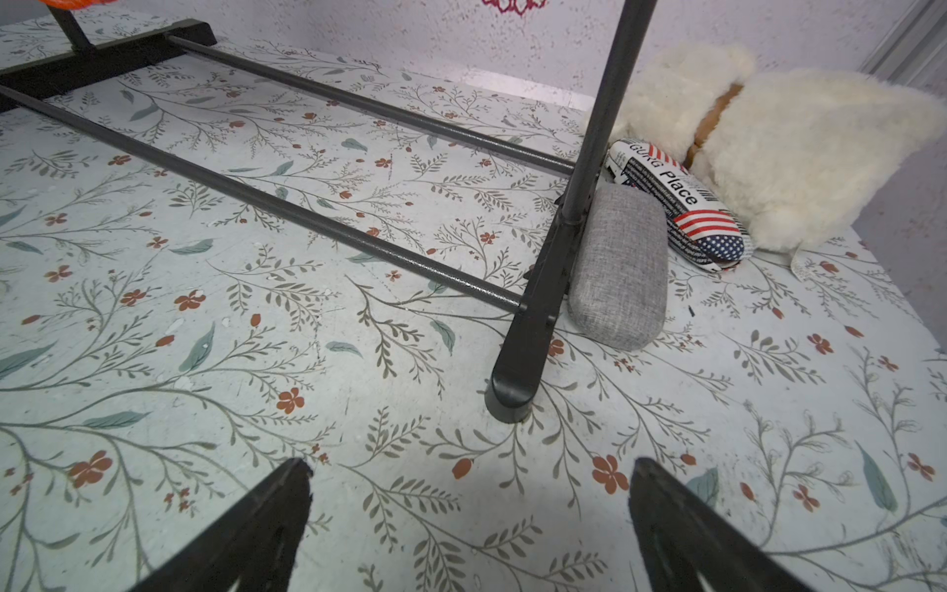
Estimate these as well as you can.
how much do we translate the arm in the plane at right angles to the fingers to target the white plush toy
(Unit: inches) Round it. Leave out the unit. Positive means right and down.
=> (10, -3)
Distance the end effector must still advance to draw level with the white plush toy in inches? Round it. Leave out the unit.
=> 9
